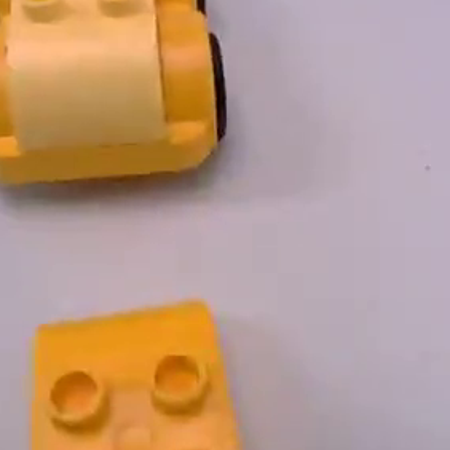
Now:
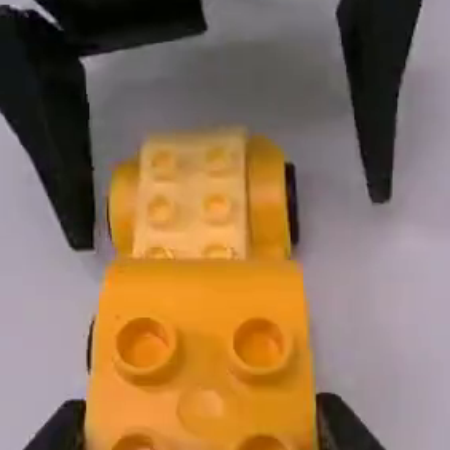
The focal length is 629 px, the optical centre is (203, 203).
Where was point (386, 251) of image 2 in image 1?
[297, 43]
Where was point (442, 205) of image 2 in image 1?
[349, 9]
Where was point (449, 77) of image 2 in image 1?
out of view
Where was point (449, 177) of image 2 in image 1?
out of view
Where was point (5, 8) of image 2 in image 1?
out of view
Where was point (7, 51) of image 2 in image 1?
out of view
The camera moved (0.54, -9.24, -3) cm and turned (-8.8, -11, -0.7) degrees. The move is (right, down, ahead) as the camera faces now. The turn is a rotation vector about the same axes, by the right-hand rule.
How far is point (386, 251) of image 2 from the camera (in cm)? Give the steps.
Same point in image 1: (297, 43)
Lens distortion: small
Corrected for the turn = (297, 43) rotated by (8.8, 11, 0.7) degrees = (438, -74)
Parallax in y = -74 − 251 = -325 px
Pixels from centre = -74 − 203 = -277 px
Depth = (focal length × move down − pixels from centre × move ahead) / parallax = (629 × (-9.24) − (-277) × (-3)) / (-325) = (-5811.96 − 831) / (-325) = -6642.96 / (-325) = 20.4 cm
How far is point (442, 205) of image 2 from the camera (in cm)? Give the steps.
Same point in image 1: (349, 9)
Lens distortion: small
Corrected for the turn = (349, 9) rotated by (8.8, 11, 0.7) degrees = (502, -119)
Parallax in y = -119 − 205 = -324 px
Pixels from centre = -119 − 203 = -322 px
Depth = (focal length × move down − pixels from centre × move ahead) / parallax = (629 × (-9.24) − (-322) × (-3)) / (-324) = (-5811.96 − 966) / (-324) = -6777.96 / (-324) = 20.9 cm
